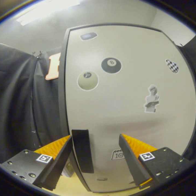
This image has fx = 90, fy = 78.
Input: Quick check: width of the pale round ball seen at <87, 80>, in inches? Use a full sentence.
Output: For the pale round ball seen at <87, 80>, the width is 1.5 in.
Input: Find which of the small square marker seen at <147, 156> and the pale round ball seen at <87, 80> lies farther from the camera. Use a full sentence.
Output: In this photo, of the small square marker seen at <147, 156> and the pale round ball seen at <87, 80>, the more distant one is the pale round ball.
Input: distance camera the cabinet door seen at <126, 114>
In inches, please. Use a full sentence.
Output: Along the camera's viewing axis, the cabinet door seen at <126, 114> is 5.9 in out.
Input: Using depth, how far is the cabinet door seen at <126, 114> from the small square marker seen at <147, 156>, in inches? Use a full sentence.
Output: The 3D distance between the cabinet door seen at <126, 114> and the small square marker seen at <147, 156> comes to 3.7 in.
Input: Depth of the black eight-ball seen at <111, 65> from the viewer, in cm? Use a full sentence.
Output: The black eight-ball seen at <111, 65> appears at a camera distance of 15.1 cm.
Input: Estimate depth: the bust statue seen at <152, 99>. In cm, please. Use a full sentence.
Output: From the viewpoint of this photo, the bust statue seen at <152, 99> is 15.0 cm away.
